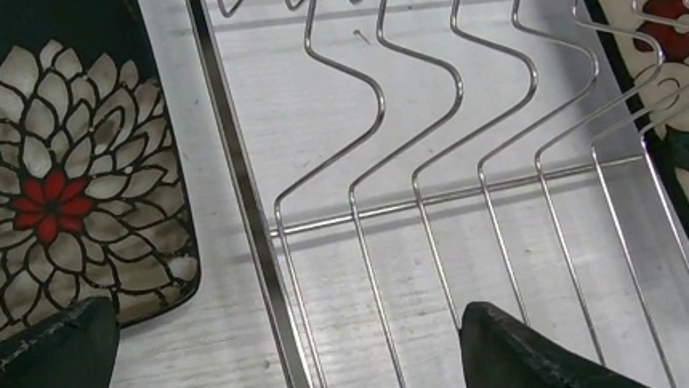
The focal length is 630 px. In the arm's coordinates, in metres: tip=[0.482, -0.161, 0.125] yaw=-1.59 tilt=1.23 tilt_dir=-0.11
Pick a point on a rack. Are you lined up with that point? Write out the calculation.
Rack: at (433, 137)
Spot straight below the gripper: (227, 372)
Error right in the image: about 0.092 m
Error up in the image: about 0.113 m
Image right, in the arm's axes = (cos(yaw), sin(yaw)) = (cos(-1.59), sin(-1.59)) = (-0.019, -1.000)
Image up, in the arm's axes = (-sin(yaw), cos(yaw)) = (1.000, -0.019)
Move = error right * image right + error up * image up = 0.092 * (-0.019, -1.000) + 0.113 * (1.000, -0.019) = (0.111, -0.094) m
Goal = tip + move = (0.482, -0.161) + (0.111, -0.094) = (0.593, -0.255) m
Distance to move = sqrt(0.111^2 + (-0.094)^2) = 0.145 m
Lined up (within 0.02 m)? 0.145 >= 0.02, so no
